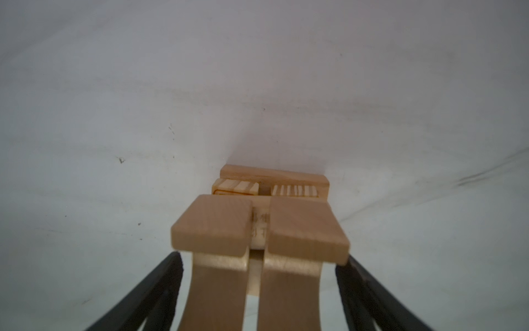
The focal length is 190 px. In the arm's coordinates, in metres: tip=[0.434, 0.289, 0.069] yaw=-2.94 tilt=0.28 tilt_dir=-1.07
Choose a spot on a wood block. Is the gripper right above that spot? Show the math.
Wood block: pixel (305, 232)
Where the gripper would land: (256, 262)
Error right in the image ≈ 0.020 m
Error up in the image ≈ 0.029 m
Image right, in the arm's axes = (cos(yaw), sin(yaw)) = (cos(-2.94), sin(-2.94)) = (-0.980, -0.200)
Image up, in the arm's axes = (-sin(yaw), cos(yaw)) = (0.200, -0.980)
Move = error right * image right + error up * image up = 0.020 * (-0.980, -0.200) + 0.029 * (0.200, -0.980) = (-0.014, -0.032) m
New position = tip + move = (0.434, 0.289) + (-0.014, -0.032) = (0.420, 0.257) m
Length of the move = sqrt((-0.014)^2 + (-0.032)^2) = 0.035 m
Lined up (within 0.02 m)? 0.035 >= 0.02, so no
